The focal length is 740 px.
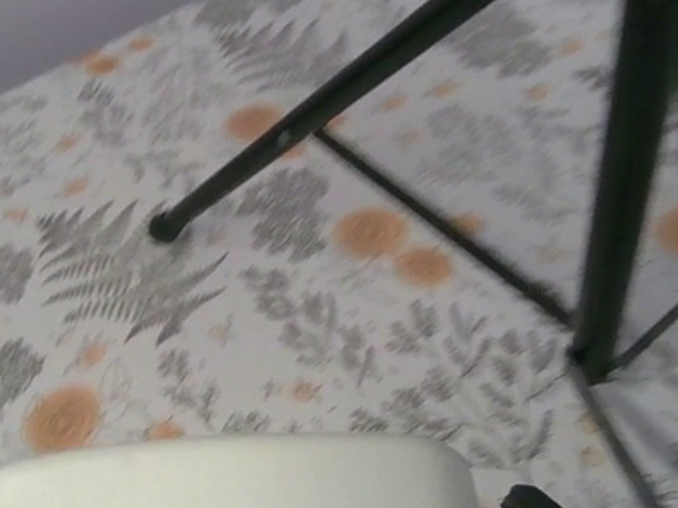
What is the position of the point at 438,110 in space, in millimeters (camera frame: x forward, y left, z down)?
(501, -65, -95)

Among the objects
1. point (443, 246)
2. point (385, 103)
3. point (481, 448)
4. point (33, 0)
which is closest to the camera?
point (481, 448)

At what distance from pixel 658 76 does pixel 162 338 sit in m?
0.271

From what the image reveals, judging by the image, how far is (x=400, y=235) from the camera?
42.2 centimetres

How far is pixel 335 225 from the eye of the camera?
1.427 ft

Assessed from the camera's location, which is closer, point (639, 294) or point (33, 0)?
point (639, 294)

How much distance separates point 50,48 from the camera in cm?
65.7

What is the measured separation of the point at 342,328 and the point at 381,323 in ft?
0.066

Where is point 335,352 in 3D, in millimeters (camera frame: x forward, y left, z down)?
(370, 3, 50)

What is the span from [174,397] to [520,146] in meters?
0.257

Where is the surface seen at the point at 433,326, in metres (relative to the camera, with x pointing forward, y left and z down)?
(0.374, -0.046, 0.037)

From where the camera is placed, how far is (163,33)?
634 millimetres

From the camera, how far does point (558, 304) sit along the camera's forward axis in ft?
1.225

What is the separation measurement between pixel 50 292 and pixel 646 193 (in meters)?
0.328

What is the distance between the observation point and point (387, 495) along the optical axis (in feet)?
0.235

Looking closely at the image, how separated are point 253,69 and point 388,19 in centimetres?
11.6

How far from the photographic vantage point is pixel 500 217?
0.422 m

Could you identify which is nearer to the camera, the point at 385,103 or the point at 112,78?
the point at 385,103

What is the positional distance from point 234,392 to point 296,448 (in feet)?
0.959

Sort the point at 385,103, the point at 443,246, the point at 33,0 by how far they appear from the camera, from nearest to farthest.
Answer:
the point at 443,246 < the point at 385,103 < the point at 33,0

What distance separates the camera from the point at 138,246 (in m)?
0.445

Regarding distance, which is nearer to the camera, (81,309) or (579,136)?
(81,309)

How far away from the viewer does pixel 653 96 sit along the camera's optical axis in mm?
221
